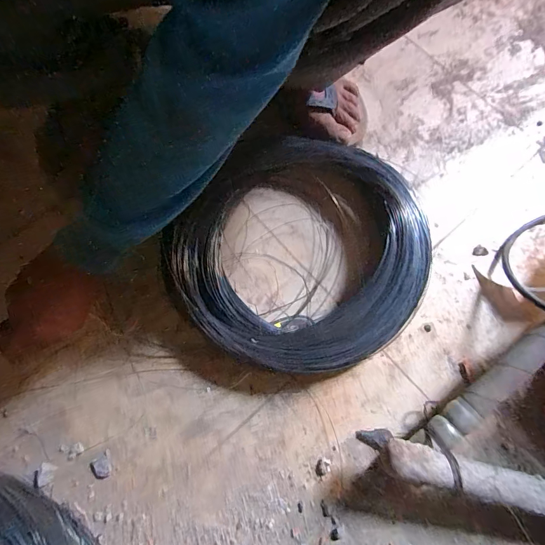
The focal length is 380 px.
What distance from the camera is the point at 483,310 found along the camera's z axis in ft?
1.59

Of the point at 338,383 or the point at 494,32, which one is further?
the point at 494,32

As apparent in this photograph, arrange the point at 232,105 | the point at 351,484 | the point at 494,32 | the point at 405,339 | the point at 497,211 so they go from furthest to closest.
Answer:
1. the point at 494,32
2. the point at 497,211
3. the point at 405,339
4. the point at 351,484
5. the point at 232,105

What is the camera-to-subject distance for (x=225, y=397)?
1.492ft

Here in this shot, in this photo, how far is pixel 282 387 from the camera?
459mm

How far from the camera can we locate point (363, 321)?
1.416 feet

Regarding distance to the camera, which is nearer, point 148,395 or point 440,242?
point 148,395

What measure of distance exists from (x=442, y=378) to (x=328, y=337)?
0.15 meters

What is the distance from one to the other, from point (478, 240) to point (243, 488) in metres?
0.43

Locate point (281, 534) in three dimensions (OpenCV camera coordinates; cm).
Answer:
(1.0, 28.6, 41.0)

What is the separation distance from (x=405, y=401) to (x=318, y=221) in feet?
0.83

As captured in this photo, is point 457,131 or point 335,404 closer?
point 335,404

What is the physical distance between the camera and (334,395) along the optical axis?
1.493ft

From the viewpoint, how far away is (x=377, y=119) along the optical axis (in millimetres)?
571

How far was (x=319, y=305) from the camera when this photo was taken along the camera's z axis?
19.14 inches

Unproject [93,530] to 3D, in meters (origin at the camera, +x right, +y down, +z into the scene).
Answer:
(-0.193, 0.279, 0.406)

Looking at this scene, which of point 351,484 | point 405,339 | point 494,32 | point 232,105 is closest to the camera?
point 232,105

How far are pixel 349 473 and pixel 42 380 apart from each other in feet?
1.26

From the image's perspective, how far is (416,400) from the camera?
17.68 inches

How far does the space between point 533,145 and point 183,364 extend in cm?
59.0

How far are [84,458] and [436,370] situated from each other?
427 millimetres

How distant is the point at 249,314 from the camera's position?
17.95 inches

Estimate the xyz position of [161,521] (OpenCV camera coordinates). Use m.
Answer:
(-0.122, 0.274, 0.413)
